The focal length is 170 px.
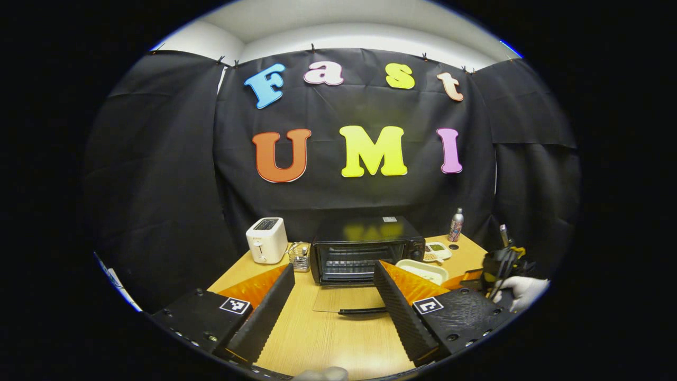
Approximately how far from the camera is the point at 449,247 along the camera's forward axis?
1.902ft

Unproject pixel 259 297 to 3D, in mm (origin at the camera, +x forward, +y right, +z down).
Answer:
(78, -48, 73)

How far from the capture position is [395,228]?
482mm

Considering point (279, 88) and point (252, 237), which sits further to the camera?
point (279, 88)

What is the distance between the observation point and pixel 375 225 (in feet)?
1.718

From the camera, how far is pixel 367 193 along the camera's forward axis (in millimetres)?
776

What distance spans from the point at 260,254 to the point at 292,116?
0.718 meters

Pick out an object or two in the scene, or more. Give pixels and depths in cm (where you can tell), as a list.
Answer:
- electric oven [365,247]: 41.1 cm
- slim bottle [455,224]: 61.2 cm
- wooden table [317,338]
- white toaster [267,239]: 53.8 cm
- small wire basket [300,256]

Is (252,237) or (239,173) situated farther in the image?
(239,173)

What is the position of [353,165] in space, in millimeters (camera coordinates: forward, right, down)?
(763, 74, -150)

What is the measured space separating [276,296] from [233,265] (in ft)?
1.959

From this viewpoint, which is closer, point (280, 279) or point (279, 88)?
point (280, 279)

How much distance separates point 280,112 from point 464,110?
3.479 feet

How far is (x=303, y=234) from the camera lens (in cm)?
80.1

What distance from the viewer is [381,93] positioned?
0.717 metres

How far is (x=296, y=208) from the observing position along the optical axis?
30.83 inches

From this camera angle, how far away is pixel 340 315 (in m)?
0.327

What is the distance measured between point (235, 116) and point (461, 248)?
4.326 ft
